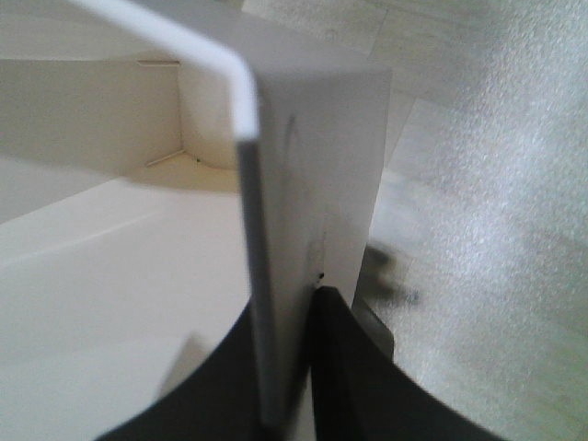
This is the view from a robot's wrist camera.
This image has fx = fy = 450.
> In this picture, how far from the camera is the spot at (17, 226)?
It's roughly 38.7 cm from the lens.
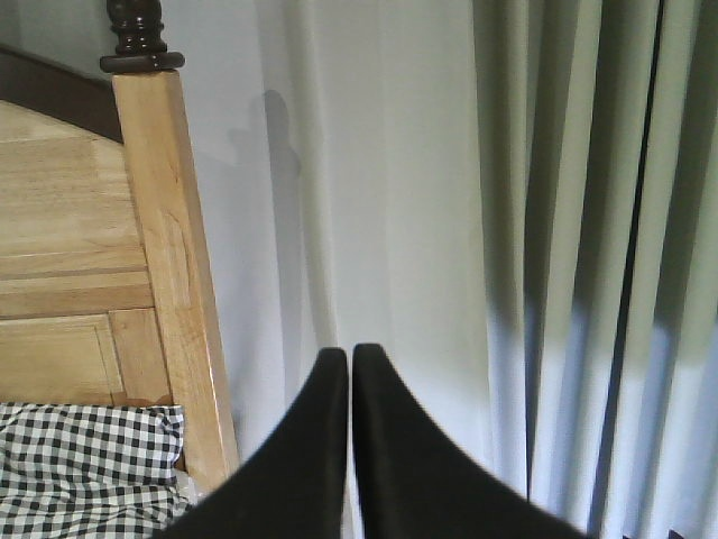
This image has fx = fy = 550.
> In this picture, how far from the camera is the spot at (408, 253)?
It's roughly 85.9 cm from the lens.
